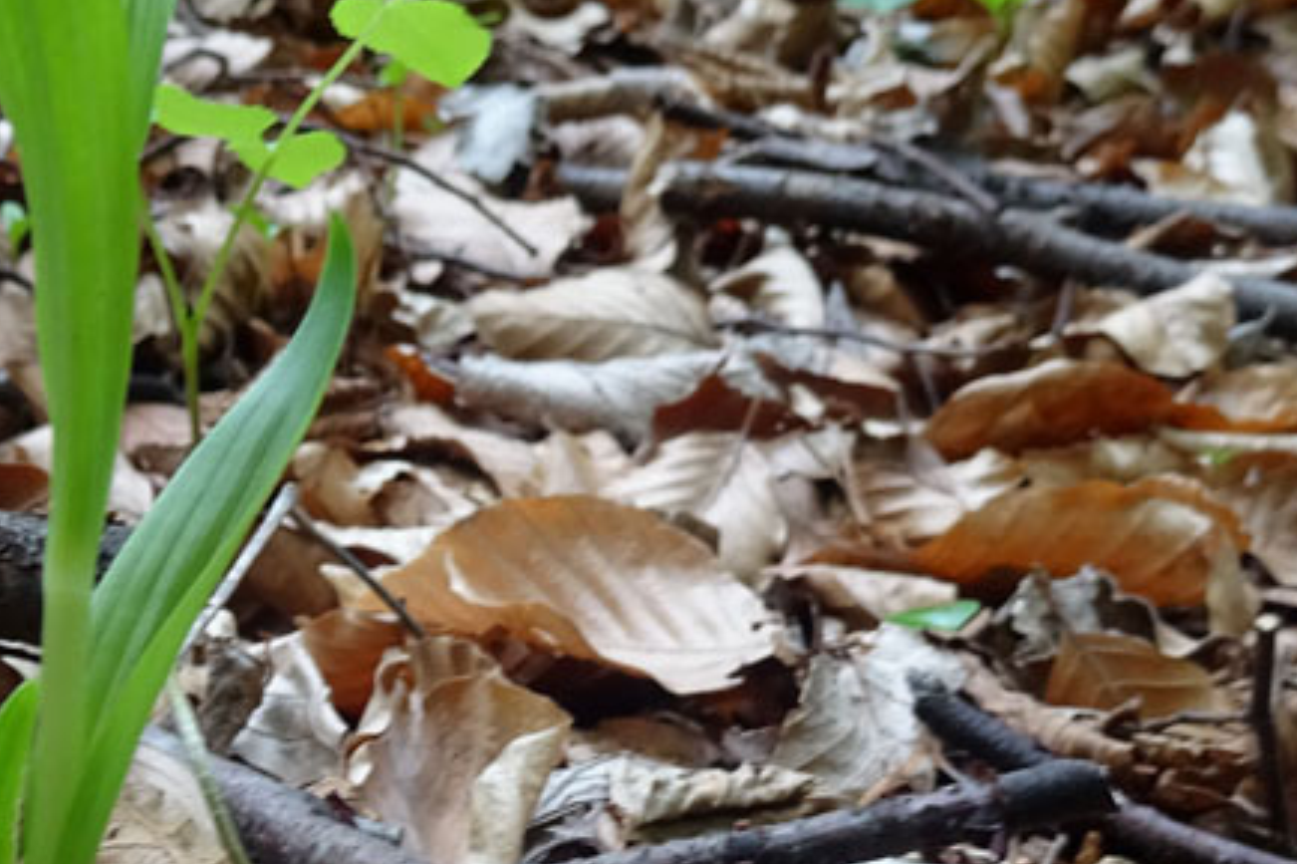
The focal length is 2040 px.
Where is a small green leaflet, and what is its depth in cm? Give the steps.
Location: (246, 136)
Edge pixels: (153, 100), (336, 165)
Apparent size = sqrt((336 - 153)^2 + (165 - 100)^2) = 194 px
Real size ≈ 3.0 cm
Depth = focal length * real size / apparent size = 2040 * 3.0 / 194 = 31.5 cm
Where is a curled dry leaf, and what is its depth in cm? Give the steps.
Location: (590, 590)
Edge pixels: (384, 575), (772, 632)
Apparent size = sqrt((772 - 384)^2 + (632 - 575)^2) = 392 px
Real size ≈ 7.2 cm
Depth = focal length * real size / apparent size = 2040 * 7.2 / 392 = 37.5 cm
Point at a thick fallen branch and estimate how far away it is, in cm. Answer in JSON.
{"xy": [1155, 826], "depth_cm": 31.5}
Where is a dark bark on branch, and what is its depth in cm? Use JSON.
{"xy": [802, 847], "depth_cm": 28.0}
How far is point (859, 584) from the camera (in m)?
0.418
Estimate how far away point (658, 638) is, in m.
0.375
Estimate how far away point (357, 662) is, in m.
0.364
